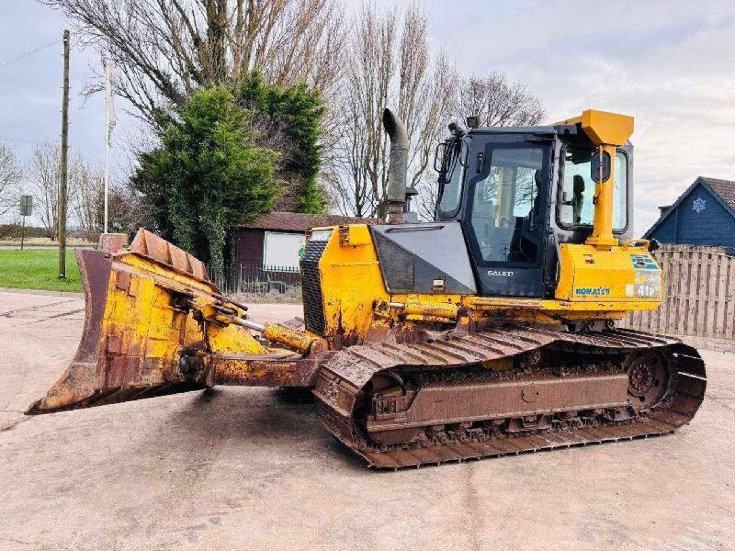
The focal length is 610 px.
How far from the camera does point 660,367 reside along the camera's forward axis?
6164 millimetres

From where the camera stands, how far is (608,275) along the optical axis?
5527 mm

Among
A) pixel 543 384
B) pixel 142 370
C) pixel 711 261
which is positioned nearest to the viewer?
pixel 142 370

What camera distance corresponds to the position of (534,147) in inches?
217

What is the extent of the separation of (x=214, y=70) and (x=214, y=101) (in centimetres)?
518

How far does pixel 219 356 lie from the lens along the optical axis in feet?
15.6

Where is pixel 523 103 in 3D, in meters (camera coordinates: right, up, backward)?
(8.29, 9.14, -32.16)

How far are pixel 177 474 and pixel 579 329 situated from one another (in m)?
3.91

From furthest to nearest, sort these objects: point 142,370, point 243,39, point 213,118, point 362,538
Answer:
point 243,39, point 213,118, point 142,370, point 362,538

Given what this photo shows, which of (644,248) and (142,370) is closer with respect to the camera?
(142,370)

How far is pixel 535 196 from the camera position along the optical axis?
5.52 metres

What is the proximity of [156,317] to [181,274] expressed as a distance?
1.99ft

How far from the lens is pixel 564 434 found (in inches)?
215

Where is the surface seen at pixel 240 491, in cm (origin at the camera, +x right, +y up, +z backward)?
(-86, -147, -413)

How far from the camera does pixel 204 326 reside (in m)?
4.95

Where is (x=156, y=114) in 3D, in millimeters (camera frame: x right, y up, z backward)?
(-6691, 5102, -19234)

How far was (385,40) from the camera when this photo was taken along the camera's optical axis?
2688 centimetres

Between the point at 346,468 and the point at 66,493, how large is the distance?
195 centimetres

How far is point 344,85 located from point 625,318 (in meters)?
17.8

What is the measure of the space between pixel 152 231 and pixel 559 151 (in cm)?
1562

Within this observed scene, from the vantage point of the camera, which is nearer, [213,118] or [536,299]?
[536,299]

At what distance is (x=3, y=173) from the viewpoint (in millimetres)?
38281

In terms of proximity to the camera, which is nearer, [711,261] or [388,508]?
[388,508]
